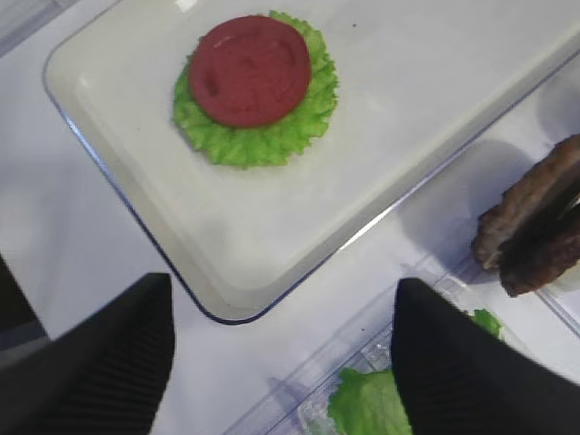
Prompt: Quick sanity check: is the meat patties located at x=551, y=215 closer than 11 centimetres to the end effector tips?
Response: No.

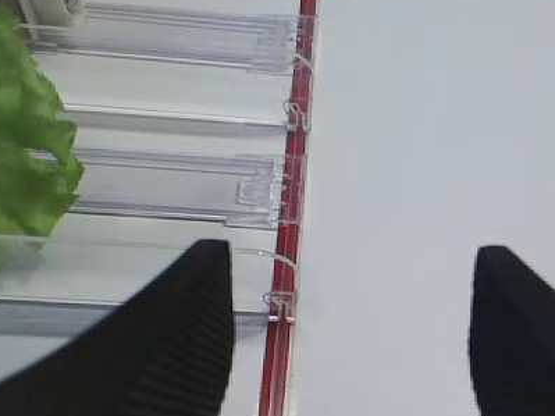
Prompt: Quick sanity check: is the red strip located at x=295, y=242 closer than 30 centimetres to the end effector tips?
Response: Yes.

